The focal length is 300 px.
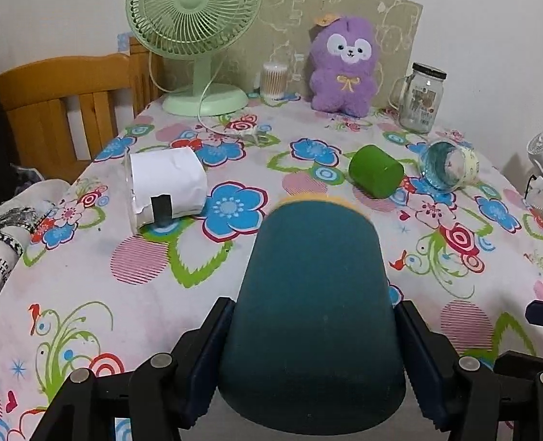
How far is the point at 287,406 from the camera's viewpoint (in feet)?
0.258

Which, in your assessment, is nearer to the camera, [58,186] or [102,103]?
[58,186]

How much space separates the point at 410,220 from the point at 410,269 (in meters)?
0.079

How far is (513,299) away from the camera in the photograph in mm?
221

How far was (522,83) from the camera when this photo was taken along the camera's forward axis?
21.67 inches

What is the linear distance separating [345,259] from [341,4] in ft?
2.072

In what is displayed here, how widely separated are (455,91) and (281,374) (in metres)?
0.800

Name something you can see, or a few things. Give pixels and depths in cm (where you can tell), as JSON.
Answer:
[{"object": "white paper-wrapped cup", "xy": [165, 191], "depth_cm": 24.5}, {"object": "purple plush", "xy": [345, 65], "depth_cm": 50.8}, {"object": "glass jar", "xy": [423, 97]}, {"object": "dark teal cup", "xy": [315, 314], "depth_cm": 8.5}, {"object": "green fan", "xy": [196, 20], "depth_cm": 36.3}]

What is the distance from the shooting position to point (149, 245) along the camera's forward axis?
25.8cm

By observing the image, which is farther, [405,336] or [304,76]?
[304,76]

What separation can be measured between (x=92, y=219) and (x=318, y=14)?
1.894 ft

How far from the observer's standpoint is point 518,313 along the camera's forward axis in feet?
0.678

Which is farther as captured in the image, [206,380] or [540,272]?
[540,272]

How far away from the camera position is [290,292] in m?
0.095

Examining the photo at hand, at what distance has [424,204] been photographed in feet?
1.098

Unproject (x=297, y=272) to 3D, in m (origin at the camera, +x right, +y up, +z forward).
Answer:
(0.009, -0.018, 0.103)

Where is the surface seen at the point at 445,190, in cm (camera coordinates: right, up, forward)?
(23.9, 4.4, 35.9)

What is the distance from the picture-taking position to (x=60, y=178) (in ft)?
2.399
